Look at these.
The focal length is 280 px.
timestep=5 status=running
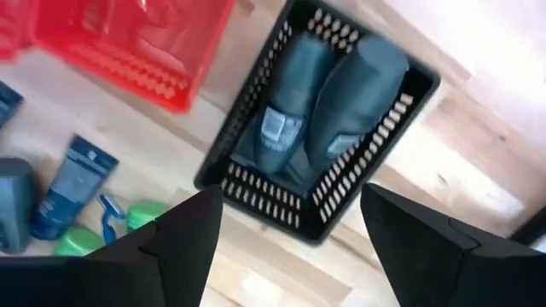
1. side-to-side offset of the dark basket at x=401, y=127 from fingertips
Right by 0.078 m.
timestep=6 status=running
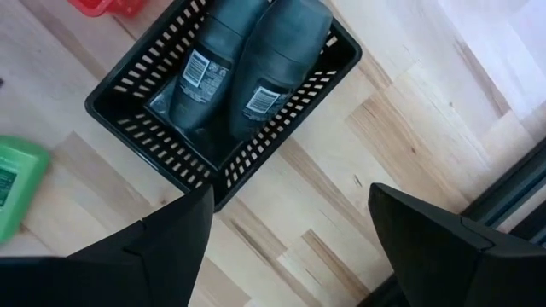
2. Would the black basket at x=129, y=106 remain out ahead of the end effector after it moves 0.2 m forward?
No.
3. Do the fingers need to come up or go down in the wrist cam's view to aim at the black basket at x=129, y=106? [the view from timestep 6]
Up.
